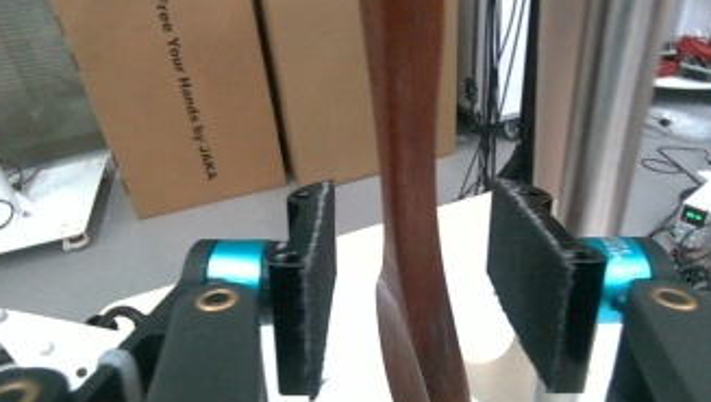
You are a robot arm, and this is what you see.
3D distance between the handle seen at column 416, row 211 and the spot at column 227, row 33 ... 179 cm
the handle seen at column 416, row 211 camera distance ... 9 cm
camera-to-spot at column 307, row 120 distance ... 187 cm
